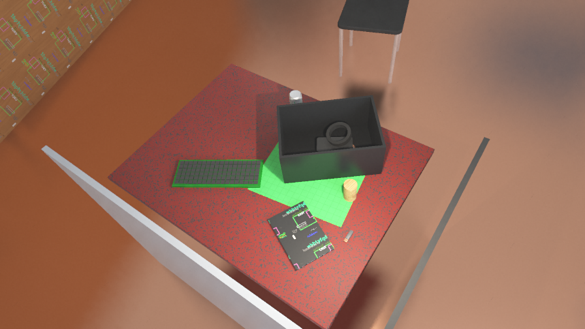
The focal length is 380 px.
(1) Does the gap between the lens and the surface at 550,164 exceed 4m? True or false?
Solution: false
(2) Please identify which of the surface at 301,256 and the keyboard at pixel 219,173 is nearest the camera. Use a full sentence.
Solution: Between the keyboard at pixel 219,173 and the surface at 301,256, the nearer to the camera turns out to be the surface at 301,256.
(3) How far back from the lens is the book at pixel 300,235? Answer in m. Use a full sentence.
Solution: The distance between the lens and the book at pixel 300,235 is 1.3m.
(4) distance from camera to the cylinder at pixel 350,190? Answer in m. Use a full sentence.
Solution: In this image, the depth of the cylinder at pixel 350,190 is roughly 1.3m.
